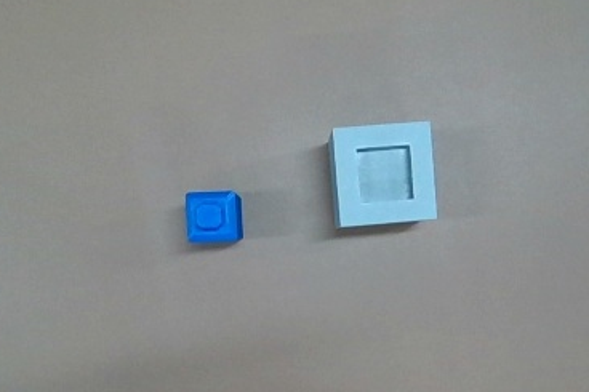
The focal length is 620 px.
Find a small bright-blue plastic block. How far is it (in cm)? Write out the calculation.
Pixel: (212, 213)
Opposite edges: (186, 216), (240, 216)
Size in the image = 240 - 186 = 54 px
Physical size ≈ 4.9 cm
Depth = focal length * physical size / size in the image = 620 * 4.9 / 54 = 56.3 cm
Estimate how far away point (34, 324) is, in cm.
63.3
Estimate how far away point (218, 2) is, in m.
0.620
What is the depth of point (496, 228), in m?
0.660
